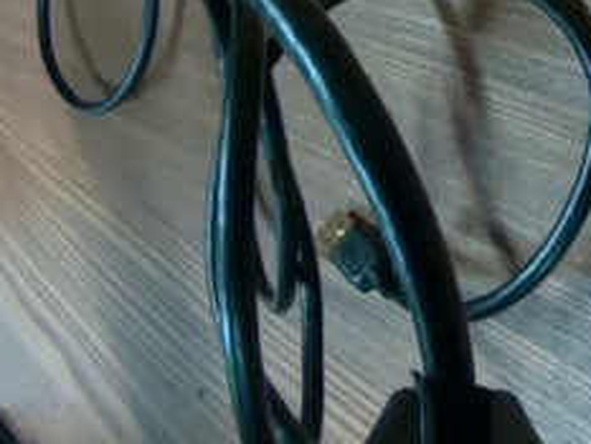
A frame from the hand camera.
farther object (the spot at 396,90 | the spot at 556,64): The spot at 396,90.
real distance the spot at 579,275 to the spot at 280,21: 5.2 inches.
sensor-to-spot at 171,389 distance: 15.7 inches.
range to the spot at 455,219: 8.9 inches.
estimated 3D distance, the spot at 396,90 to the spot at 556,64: 2.3 inches.
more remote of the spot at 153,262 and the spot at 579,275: The spot at 153,262.
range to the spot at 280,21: 3.4 inches.
